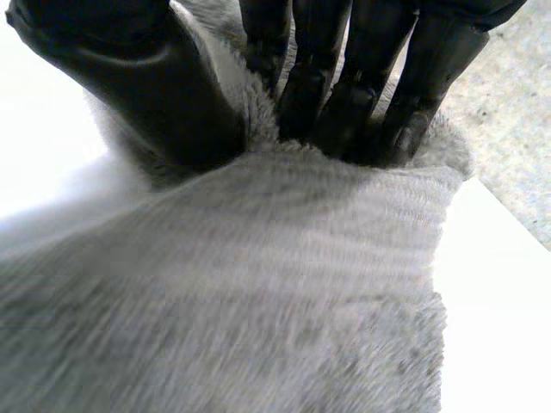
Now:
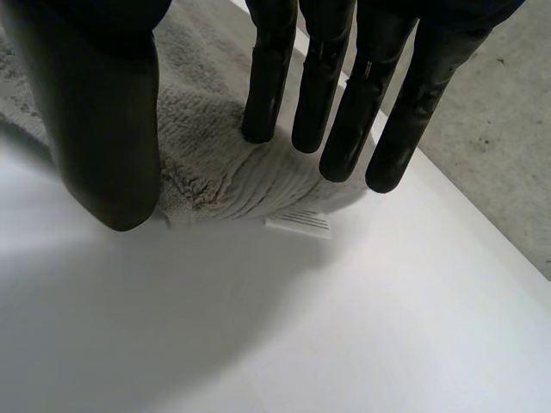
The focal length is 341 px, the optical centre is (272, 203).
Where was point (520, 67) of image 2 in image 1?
[518, 41]
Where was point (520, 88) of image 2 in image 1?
[517, 62]
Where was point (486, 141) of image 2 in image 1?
[484, 113]
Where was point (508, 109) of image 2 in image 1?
[505, 82]
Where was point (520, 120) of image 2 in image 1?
[516, 93]
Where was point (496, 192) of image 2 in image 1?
[491, 160]
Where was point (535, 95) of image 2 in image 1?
[531, 69]
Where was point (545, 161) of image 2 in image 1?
[537, 131]
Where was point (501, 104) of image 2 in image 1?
[499, 77]
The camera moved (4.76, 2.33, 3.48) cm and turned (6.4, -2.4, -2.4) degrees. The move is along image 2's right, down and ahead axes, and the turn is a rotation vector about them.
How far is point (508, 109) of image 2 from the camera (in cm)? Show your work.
Same point in image 1: (505, 82)
Lens distortion: small
Corrected for the turn = (505, 82) rotated by (-6.4, 2.4, 2.4) degrees = (523, 130)
Disparity in y = 130 − 109 = 21 px
Pixels from centre = 130 − 203 = -73 px
Depth = (focal length × move down − pixels from centre × move ahead) / disparity = (341 × 2.33 − (-73) × 3.48) / 21 = (794.53 − (-254.04)) / 21 = 1048.57 / 21 = 49.9 cm
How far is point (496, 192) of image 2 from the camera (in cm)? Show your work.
Same point in image 1: (491, 160)
Lens distortion: small
Corrected for the turn = (491, 160) rotated by (-6.4, 2.4, 2.4) degrees = (511, 207)
Disparity in x = 511 − 496 = 15 px
Pixels from centre = 511 − 272 = 239 px
Depth = (focal length × move right − pixels from centre × move ahead) / disparity = (341 × 4.76 − 239 × 3.48) / 15 = (1623.16 − 831.72) / 15 = 791.44 / 15 = 52.8 cm
